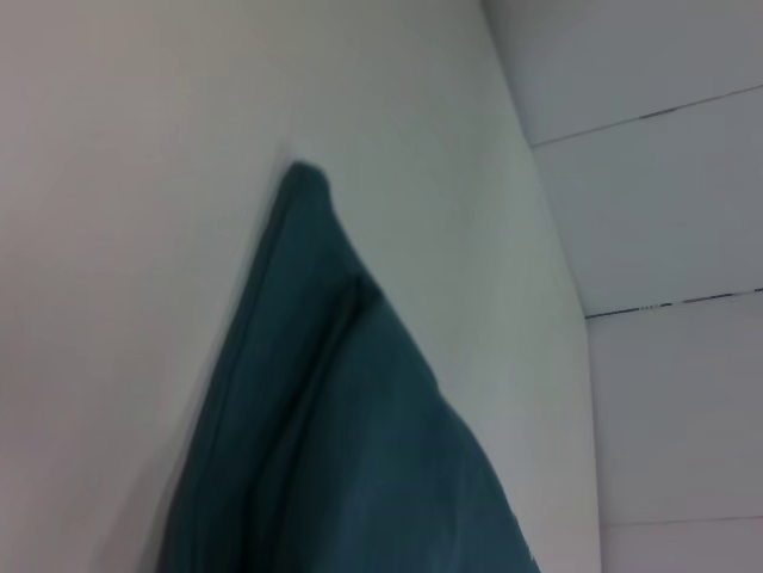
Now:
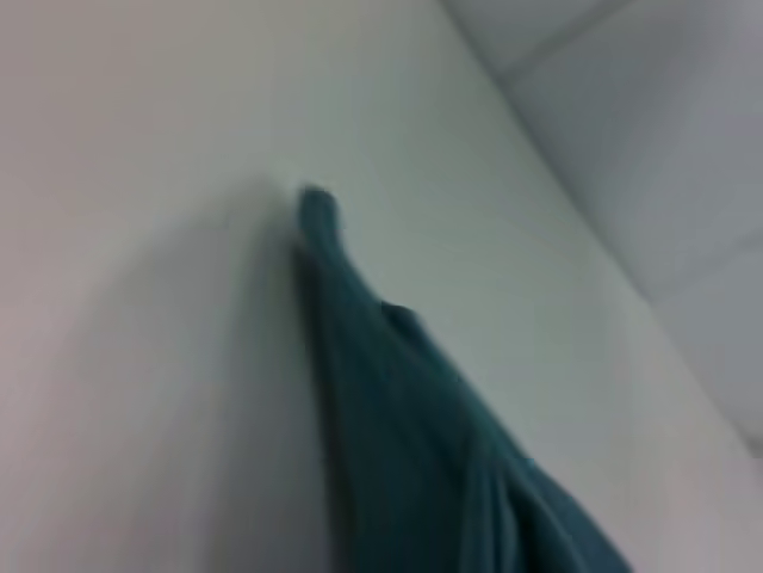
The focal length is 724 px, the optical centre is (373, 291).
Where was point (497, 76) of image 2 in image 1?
out of view
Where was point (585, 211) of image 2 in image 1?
[493, 30]
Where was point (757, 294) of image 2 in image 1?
[627, 160]
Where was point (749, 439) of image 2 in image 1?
[575, 294]
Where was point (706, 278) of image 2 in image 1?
[586, 133]
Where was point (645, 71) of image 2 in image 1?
out of view
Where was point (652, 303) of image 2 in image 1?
[529, 146]
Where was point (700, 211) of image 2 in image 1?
[603, 61]
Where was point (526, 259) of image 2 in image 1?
[407, 55]
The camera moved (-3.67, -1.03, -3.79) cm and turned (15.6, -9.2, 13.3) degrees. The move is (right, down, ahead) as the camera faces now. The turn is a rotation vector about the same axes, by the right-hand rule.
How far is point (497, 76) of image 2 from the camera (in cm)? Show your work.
Same point in image 1: out of view, so can't triangulate
Depth by eye ≈ 93.8 cm
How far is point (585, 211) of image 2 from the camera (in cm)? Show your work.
Same point in image 1: (493, 30)
Lens distortion: small
With the camera's turn undone = (493, 30) rotated by (-15.6, 9.2, -13.3) degrees = (565, 199)
Disparity in x = 565 - 585 = -20 px
Pixels from centre = 565 - 373 = 192 px
Depth = (focal length × move right - pixels from centre × move ahead) / disparity = (724 × (-3.67) - 192 × (-3.79)) / (-20) = (-2657.08 - (-727.68)) / (-20) = -1929.4 / (-20) = 96.5 cm
